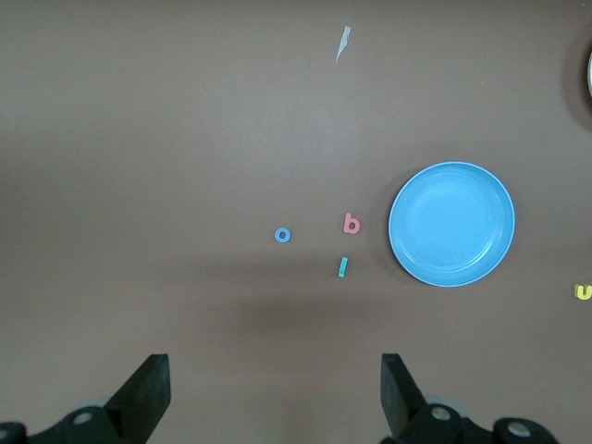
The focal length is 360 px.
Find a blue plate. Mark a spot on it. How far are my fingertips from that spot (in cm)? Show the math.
Where the fingertips would meet: at (276, 361), depth ≈ 16.4 cm
Blue plate: at (453, 219), depth ≈ 57.6 cm
Forward = object depth − fingertip depth = 57.6 − 16.4 = 41.2 cm
Right of the fingertips ≈ 26.0 cm
Down from the fingertips ≈ -7.3 cm
Distance = √(forward² + right² + down²) = √(41.2² + 26.0² + (-7.3)²) = 49.3 cm
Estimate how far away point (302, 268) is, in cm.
59.5
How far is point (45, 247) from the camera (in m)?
0.600
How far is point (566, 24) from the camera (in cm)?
54.0
